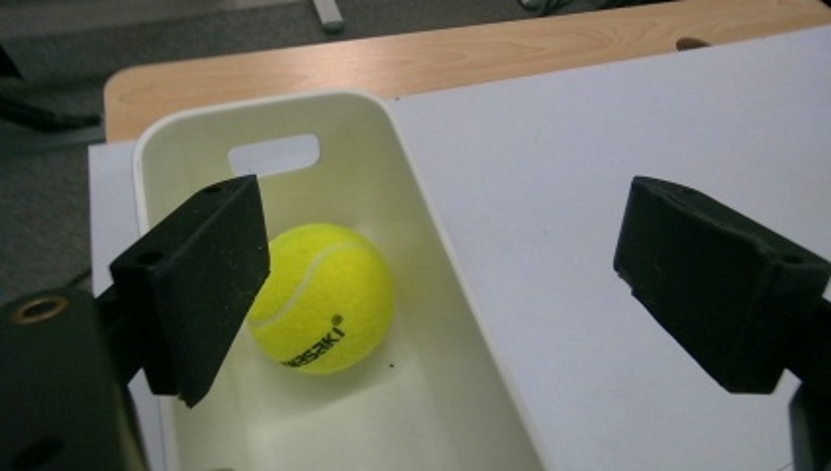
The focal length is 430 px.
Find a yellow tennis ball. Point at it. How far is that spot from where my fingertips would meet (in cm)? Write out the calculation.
Where the fingertips would meet: pixel (434, 217), depth ≈ 10.8 cm
Yellow tennis ball: pixel (322, 297), depth ≈ 17.0 cm
Ahead = object depth − fingertip depth = 17.0 − 10.8 = 6.2 cm
Right of the fingertips ≈ -4.2 cm
Down from the fingertips ≈ 2.9 cm
Distance = √(ahead² + right² + down²) = √(6.2² + (-4.2)² + 2.9²) = 8.0 cm
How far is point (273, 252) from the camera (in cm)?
18.2
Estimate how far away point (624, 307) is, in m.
0.252
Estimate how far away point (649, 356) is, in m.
0.238
